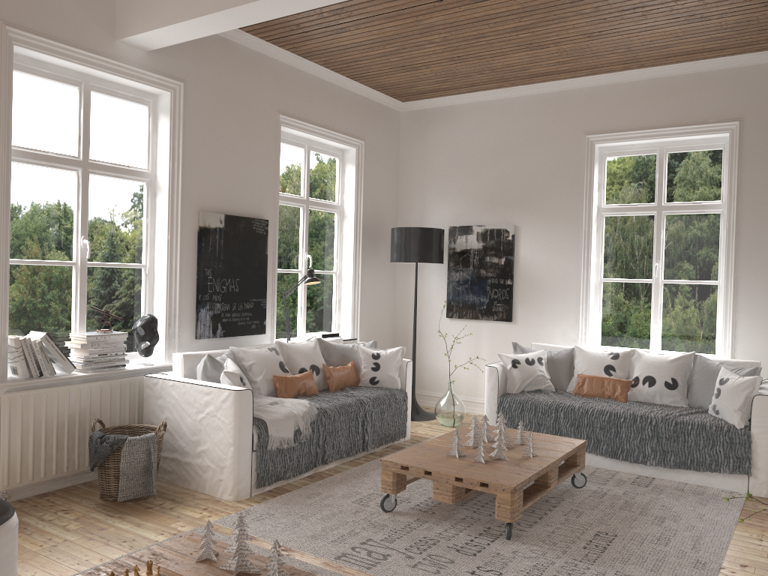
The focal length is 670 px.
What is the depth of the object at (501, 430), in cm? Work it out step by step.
Edges: (503, 414), (501, 446)
Real size ≈ 19.4 cm
Size in the image = √((503 − 501)² + (446 − 414)²) = 32 px
Distance = focal length × real size / size in the image = 670 × 19.4 / 32 = 406.2 cm
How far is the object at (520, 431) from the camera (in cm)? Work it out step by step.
Edges: (521, 420), (516, 445)
Real size ≈ 15.2 cm
Size in the image = √((521 − 516)² + (445 − 420)²) = 25 px
Distance = focal length × real size / size in the image = 670 × 15.2 / 25 = 407.4 cm
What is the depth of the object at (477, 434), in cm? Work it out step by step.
Edges: (484, 414), (474, 448)
Real size ≈ 21.0 cm
Size in the image = √((484 − 474)² + (448 − 414)²) = 35 px
Distance = focal length × real size / size in the image = 670 × 21.0 / 35 = 402.0 cm
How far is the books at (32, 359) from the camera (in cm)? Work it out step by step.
Edges: (24, 336), (37, 377)
Real size ≈ 24.7 cm
Size in the image = √((37 − 24)² + (377 − 336)²) = 43 px
Distance = focal length × real size / size in the image = 670 × 24.7 / 43 = 384.9 cm
